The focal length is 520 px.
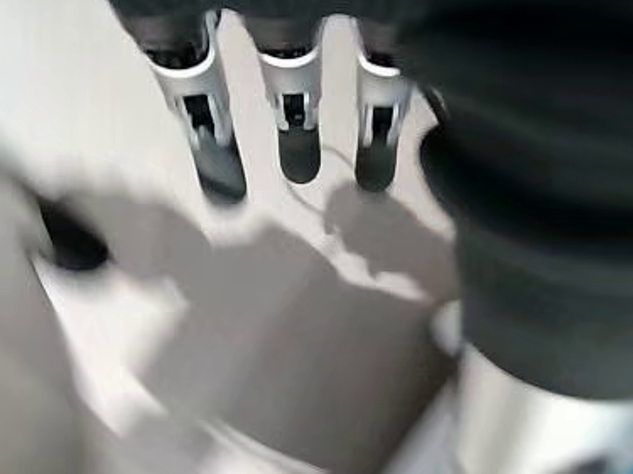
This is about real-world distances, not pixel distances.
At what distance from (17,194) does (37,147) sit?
52 mm

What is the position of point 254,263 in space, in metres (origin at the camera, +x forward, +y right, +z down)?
(0.660, -0.079, 0.035)

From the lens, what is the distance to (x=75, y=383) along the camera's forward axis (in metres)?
0.578

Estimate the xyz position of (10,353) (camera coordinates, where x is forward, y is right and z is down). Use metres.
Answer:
(0.546, -0.321, 0.124)

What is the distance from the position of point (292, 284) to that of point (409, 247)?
7.35 inches

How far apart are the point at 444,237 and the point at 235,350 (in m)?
0.352

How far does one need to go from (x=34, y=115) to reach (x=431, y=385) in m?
0.595

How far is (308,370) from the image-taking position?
2.239ft

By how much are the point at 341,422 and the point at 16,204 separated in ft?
1.535

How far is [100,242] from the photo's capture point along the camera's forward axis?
23.04 inches

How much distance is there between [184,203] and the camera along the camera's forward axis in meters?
0.626

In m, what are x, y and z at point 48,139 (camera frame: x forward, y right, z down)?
(0.567, -0.273, -0.095)

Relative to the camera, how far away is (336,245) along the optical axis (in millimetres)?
708

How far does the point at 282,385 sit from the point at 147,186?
29.5cm

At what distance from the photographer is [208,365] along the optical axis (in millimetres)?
633

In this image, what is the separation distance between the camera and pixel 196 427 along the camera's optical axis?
62.4 centimetres

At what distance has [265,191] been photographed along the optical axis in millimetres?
669

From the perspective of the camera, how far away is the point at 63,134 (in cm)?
57.3
